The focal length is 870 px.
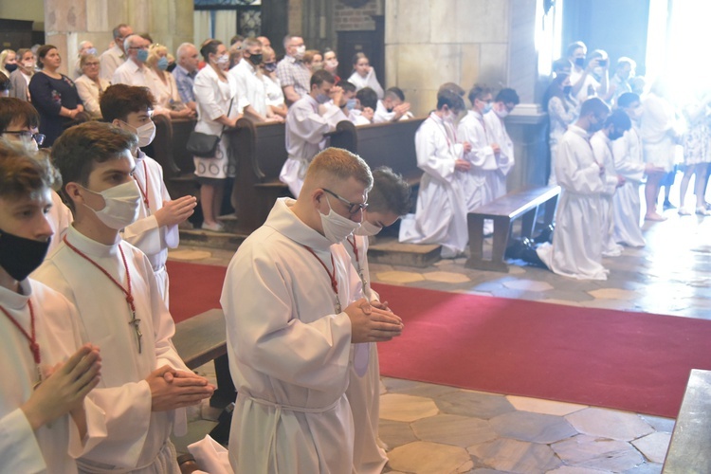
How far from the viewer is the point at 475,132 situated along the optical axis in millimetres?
9445

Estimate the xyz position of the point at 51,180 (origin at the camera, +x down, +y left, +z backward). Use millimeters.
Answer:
(-128, 692, -1992)

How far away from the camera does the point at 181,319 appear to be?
20.2 feet

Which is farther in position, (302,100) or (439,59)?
(439,59)

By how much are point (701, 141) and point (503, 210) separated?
434 centimetres

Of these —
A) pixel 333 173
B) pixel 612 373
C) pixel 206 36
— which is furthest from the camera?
pixel 206 36

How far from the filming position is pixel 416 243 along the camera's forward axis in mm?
8469

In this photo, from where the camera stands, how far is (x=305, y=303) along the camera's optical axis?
9.08ft

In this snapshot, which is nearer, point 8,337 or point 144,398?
point 8,337

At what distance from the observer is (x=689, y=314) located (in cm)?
648

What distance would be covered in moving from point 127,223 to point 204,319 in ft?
6.98

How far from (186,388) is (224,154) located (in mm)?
6402

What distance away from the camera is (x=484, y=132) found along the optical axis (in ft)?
31.4

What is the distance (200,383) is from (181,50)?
7892 mm

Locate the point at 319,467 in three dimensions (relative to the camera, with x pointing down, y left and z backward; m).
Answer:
(0.75, 0.12, -2.86)

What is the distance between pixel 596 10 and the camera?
1794 centimetres

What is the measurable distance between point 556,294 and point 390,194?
3636 millimetres

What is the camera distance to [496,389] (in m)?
4.94

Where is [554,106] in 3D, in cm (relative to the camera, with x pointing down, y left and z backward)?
(-163, -248, -1091)

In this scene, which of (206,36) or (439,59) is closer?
(439,59)

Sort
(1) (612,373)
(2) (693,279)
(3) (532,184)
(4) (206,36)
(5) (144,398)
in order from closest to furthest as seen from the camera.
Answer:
1. (5) (144,398)
2. (1) (612,373)
3. (2) (693,279)
4. (3) (532,184)
5. (4) (206,36)

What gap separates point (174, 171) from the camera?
884 centimetres

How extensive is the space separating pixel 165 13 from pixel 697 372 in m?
10.1
